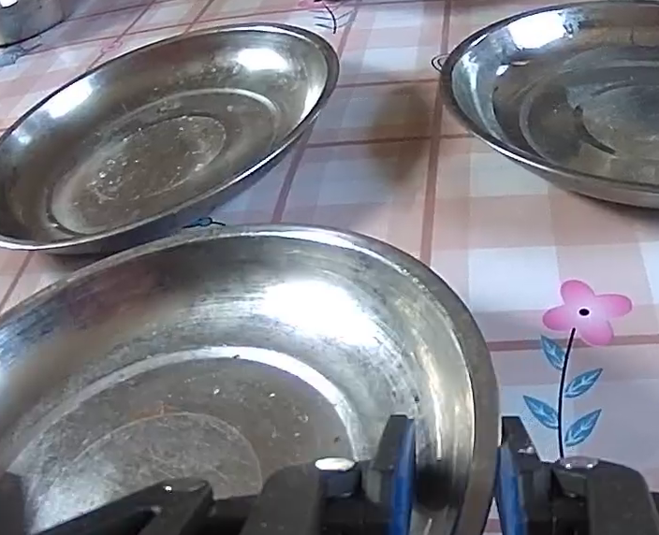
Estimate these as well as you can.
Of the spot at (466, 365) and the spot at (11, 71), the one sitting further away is the spot at (11, 71).
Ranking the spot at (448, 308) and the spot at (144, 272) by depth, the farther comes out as the spot at (144, 272).
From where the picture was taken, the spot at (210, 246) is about 221 millimeters away.
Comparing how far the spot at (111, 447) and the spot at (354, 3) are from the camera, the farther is the spot at (354, 3).
